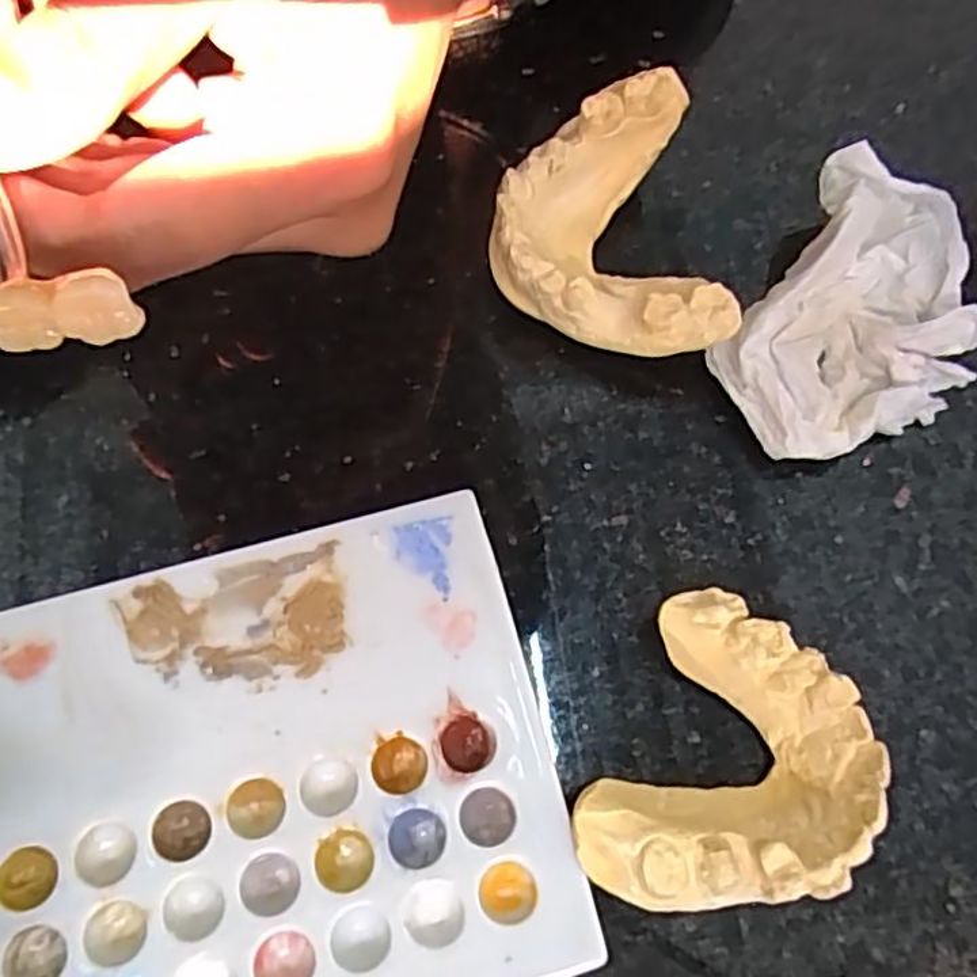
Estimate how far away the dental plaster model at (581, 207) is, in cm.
20.2
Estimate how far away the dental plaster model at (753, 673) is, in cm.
16.2
